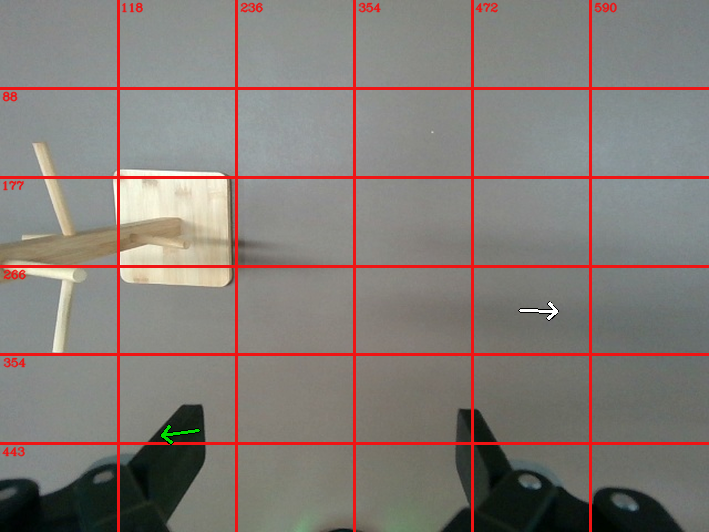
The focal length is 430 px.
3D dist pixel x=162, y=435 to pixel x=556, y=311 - 599 mm
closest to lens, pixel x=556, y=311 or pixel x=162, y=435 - pixel x=162, y=435
